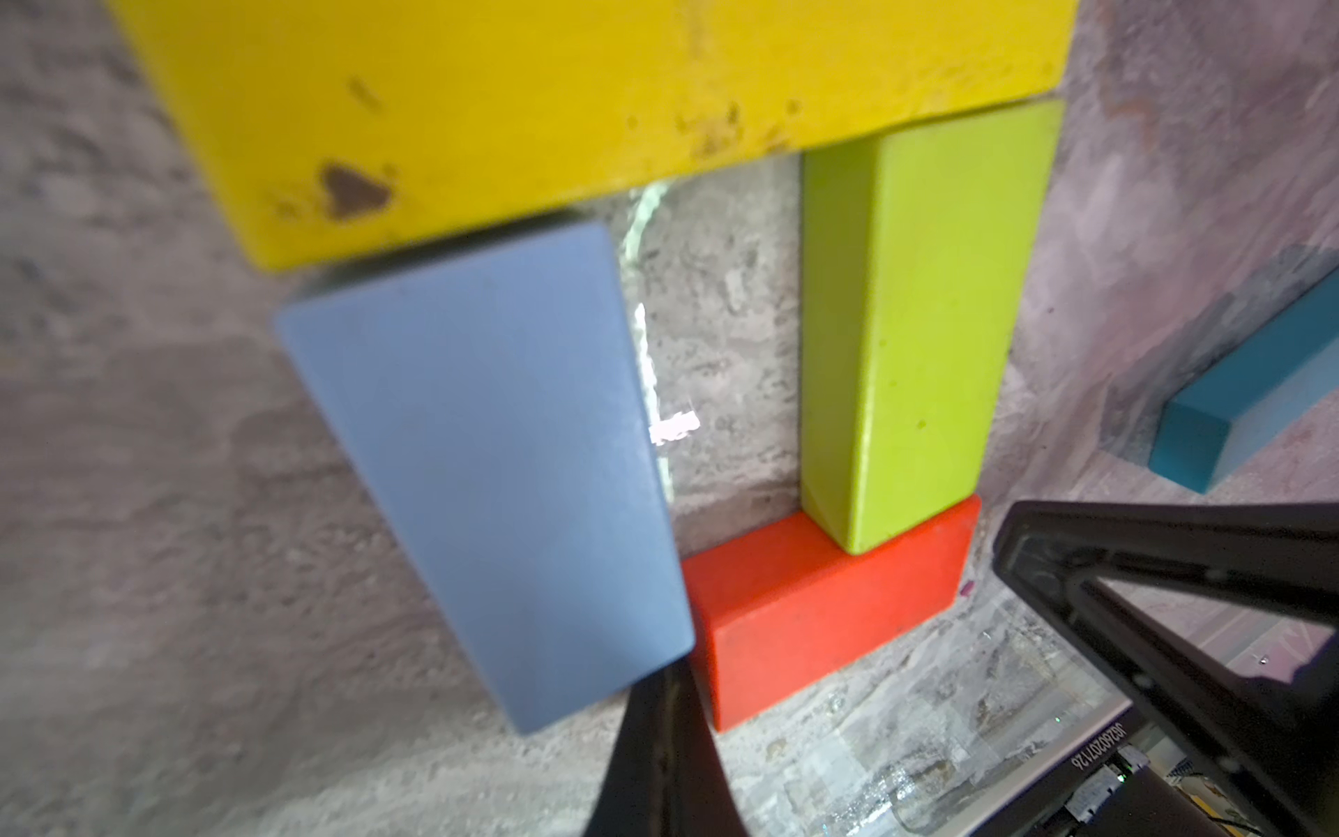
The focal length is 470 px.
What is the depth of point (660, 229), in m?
0.060
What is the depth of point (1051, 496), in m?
0.136
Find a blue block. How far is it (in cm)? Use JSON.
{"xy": [477, 464], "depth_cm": 4.7}
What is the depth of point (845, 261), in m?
0.061
